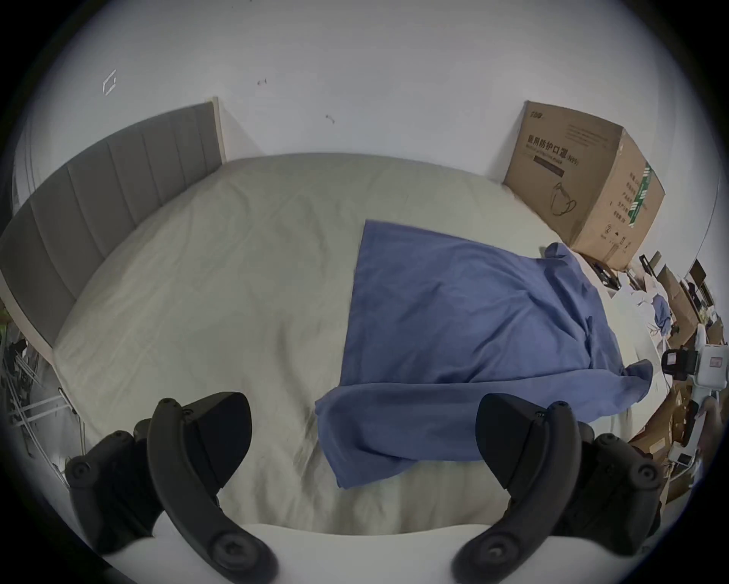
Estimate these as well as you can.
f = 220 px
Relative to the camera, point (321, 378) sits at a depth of 20.8 cm.
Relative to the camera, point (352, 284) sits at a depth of 29.9 cm.
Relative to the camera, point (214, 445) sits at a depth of 5.0 cm.
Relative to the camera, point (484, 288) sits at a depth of 31.5 cm.
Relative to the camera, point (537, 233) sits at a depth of 51.0 cm.
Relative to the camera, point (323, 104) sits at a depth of 71.3 cm.
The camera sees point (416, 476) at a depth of 14.7 cm.
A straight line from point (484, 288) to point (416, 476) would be 28.3 cm long.
